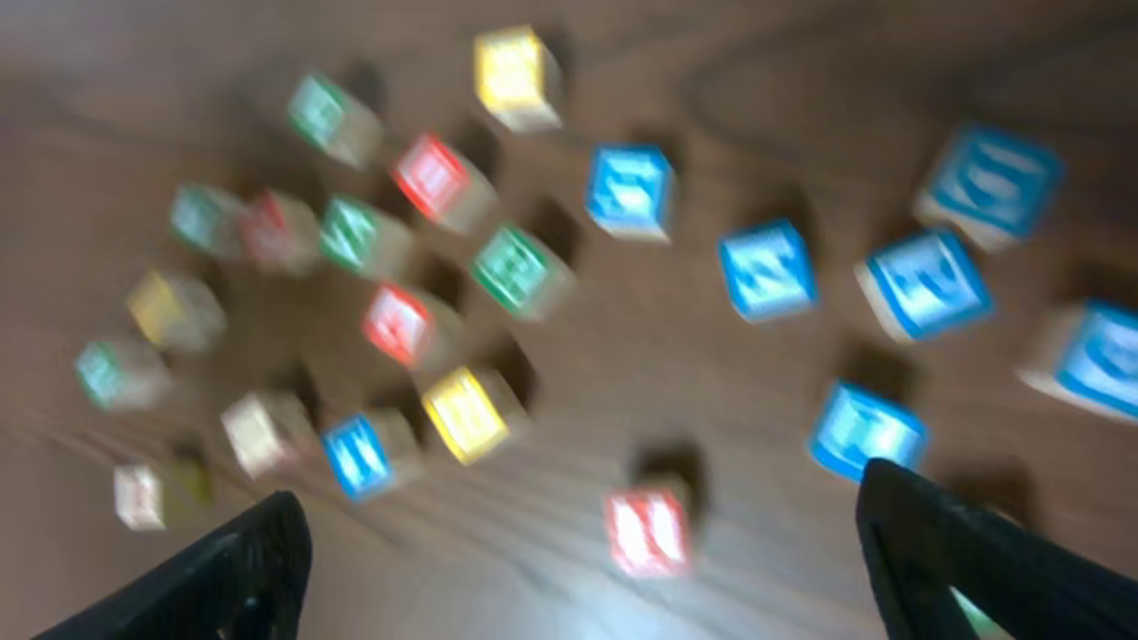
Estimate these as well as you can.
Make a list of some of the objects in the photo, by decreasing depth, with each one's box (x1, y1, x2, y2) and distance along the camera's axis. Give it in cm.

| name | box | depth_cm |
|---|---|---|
| green cube | [76, 341, 123, 409] | 35.2 |
| yellow cube | [128, 272, 226, 352] | 33.4 |
| green cube | [171, 185, 244, 258] | 33.1 |
| red cube | [240, 190, 320, 276] | 30.9 |
| green cube | [290, 75, 347, 149] | 30.7 |
| white cube | [222, 391, 320, 478] | 30.5 |
| green cube | [322, 196, 413, 279] | 29.1 |
| blue cube | [322, 414, 393, 500] | 28.5 |
| red cube | [395, 135, 496, 233] | 27.9 |
| red cube | [363, 283, 461, 370] | 27.8 |
| yellow cube | [475, 27, 560, 133] | 26.7 |
| yellow cube | [423, 368, 525, 464] | 26.5 |
| green cube | [473, 226, 573, 320] | 26.2 |
| blue cube | [587, 146, 674, 242] | 24.6 |
| red cube | [606, 485, 690, 578] | 23.5 |
| blue cube | [720, 220, 816, 322] | 22.6 |
| blue cube | [811, 382, 926, 482] | 21.1 |
| blue cube | [857, 229, 992, 341] | 20.7 |
| blue cube | [916, 126, 1063, 251] | 20.1 |
| blue cube | [1021, 302, 1138, 421] | 18.9 |

